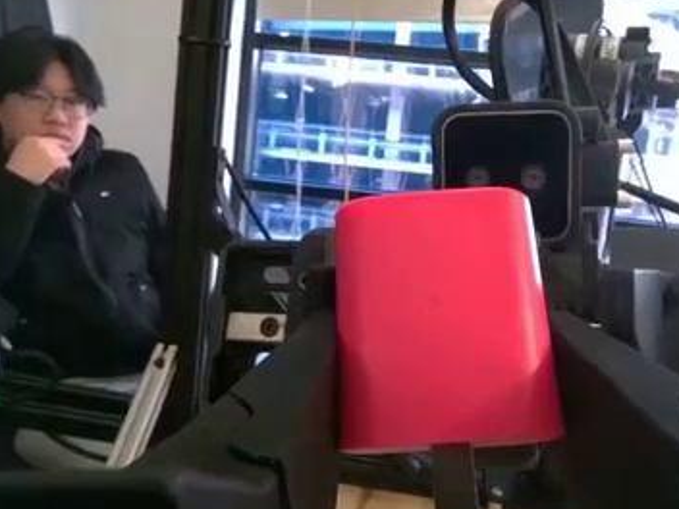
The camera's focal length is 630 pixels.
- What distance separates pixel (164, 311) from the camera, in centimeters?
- 61.3 cm
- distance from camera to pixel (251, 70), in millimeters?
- 3638 mm
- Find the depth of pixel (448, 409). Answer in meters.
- 0.088 m
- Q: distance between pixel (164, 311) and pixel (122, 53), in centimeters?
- 292.1 cm
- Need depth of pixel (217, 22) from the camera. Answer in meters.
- 0.555 m
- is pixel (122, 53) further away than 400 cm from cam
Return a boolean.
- False
